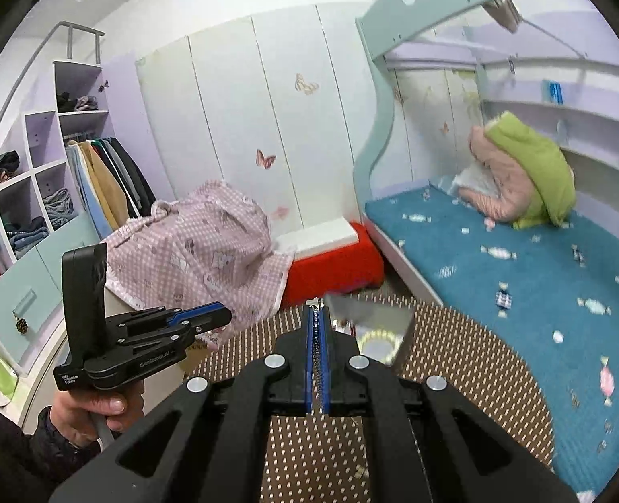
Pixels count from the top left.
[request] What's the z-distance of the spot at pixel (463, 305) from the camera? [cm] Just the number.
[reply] 67.6
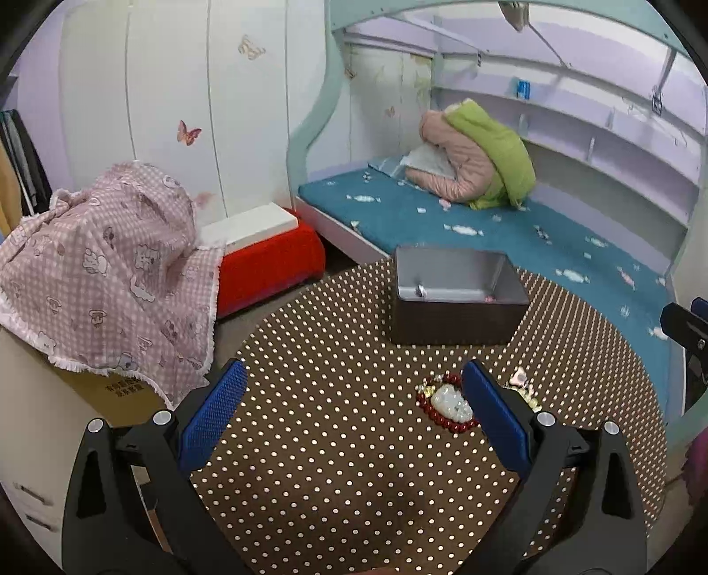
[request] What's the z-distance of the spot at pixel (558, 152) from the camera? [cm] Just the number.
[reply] 111.7
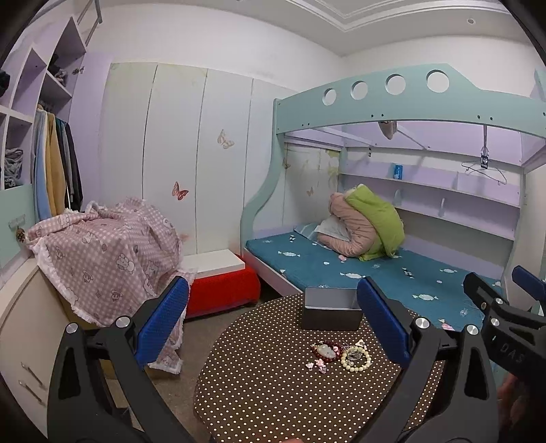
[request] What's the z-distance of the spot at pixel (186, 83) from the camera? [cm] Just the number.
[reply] 119.9
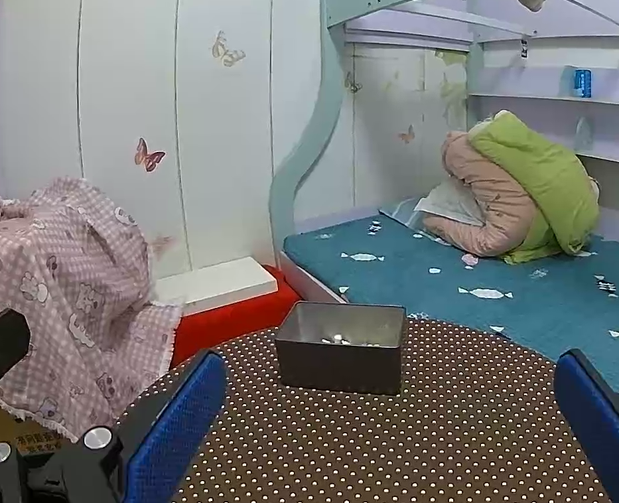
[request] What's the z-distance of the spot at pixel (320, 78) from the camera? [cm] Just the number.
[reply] 167.6
